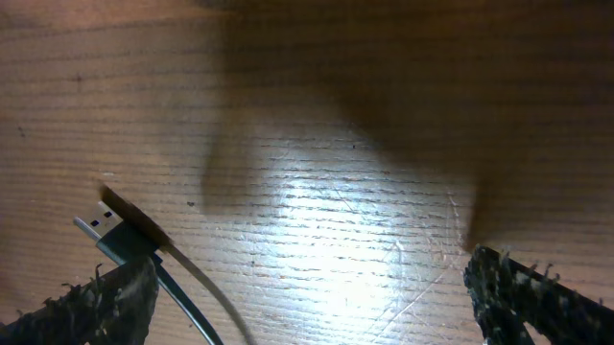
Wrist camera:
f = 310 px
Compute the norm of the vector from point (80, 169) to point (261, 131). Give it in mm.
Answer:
Straight line: 78 mm.
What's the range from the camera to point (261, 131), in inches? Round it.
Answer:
Close to 4 in.
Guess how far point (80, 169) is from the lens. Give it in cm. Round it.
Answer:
Maybe 12 cm.
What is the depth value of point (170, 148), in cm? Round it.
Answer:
About 11 cm from the camera.
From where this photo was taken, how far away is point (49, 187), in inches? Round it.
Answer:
It's 5 in away.
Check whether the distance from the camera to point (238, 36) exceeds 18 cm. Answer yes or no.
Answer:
No.
